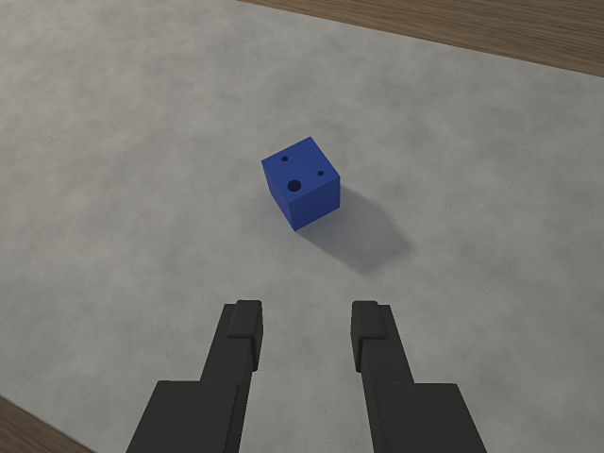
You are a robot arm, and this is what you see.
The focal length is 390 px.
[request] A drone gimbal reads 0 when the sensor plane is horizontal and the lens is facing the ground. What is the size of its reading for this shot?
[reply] 27°
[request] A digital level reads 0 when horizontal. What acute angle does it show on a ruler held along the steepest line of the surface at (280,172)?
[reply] 0°
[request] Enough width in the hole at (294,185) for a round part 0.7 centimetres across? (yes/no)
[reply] yes
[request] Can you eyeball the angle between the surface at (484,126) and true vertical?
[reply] 90°
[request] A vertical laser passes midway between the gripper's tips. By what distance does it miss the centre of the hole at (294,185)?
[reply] 17.9 centimetres
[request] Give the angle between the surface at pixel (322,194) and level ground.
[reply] 90°
